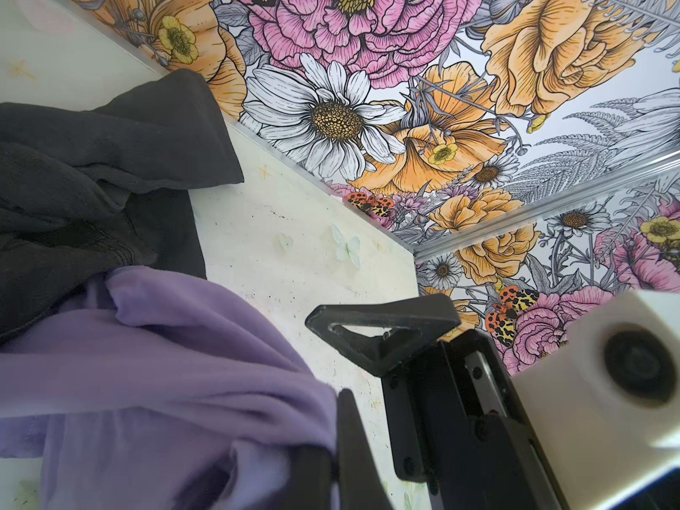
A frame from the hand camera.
The camera sees point (x=224, y=109) at a depth of 21.4 in.
Comparing point (x=21, y=115) with point (x=482, y=146), the nearer to the camera is point (x=21, y=115).
The picture puts point (x=647, y=396) at a depth of 3.4 in.
